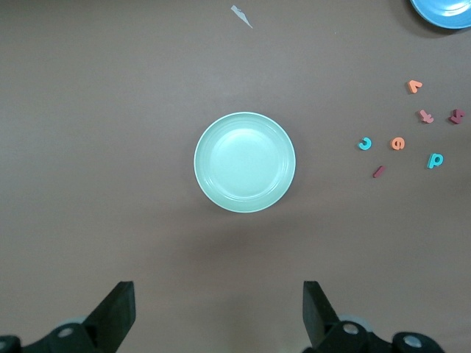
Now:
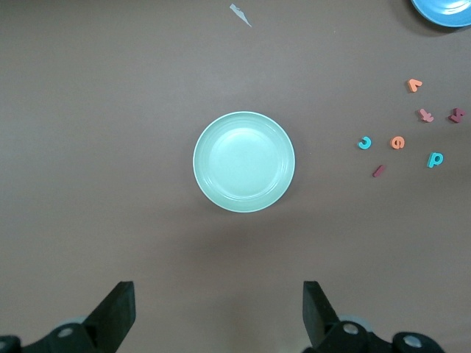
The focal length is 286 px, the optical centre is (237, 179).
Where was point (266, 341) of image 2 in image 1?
[266, 342]
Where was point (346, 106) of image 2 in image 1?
[346, 107]
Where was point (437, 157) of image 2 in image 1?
[437, 158]
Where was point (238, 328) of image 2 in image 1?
[238, 328]
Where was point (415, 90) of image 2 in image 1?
[415, 91]
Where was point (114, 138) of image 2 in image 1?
[115, 138]
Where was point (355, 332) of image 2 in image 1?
on the gripper
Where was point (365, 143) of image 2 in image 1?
[365, 143]
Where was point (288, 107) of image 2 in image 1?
[288, 107]
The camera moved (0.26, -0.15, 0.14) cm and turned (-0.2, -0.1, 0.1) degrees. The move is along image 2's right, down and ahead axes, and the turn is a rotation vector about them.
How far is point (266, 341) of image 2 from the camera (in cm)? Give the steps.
Same point in image 1: (266, 342)
Lens distortion: small
Without the rotation = (266, 342) rotated by (0.2, 0.1, -0.1) degrees = (267, 341)
Disparity in x = 267 - 266 = 1 px, too small to triangulate
Estimated depth ≈ 64.2 cm
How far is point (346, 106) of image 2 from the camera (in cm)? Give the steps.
Same point in image 1: (346, 107)
Lens distortion: small
Without the rotation = (346, 107) rotated by (0.2, 0.1, -0.1) degrees = (347, 106)
Disparity in x = 347 - 346 = 1 px, too small to triangulate
Estimated depth ≈ 56.2 cm
